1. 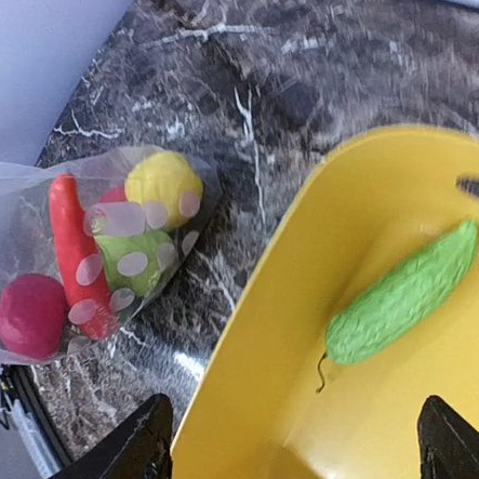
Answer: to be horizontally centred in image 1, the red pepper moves right.
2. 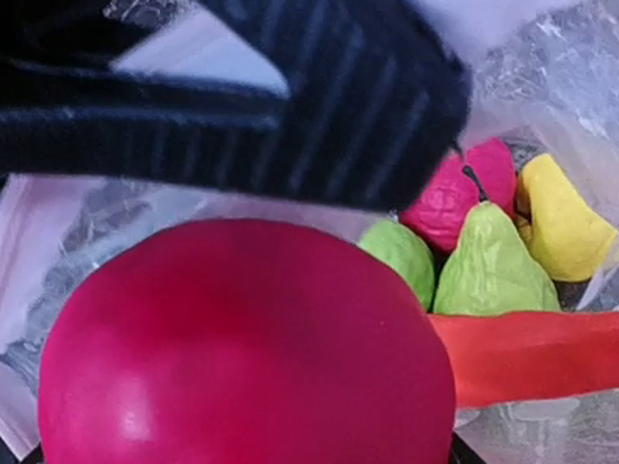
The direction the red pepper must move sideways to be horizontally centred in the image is left.
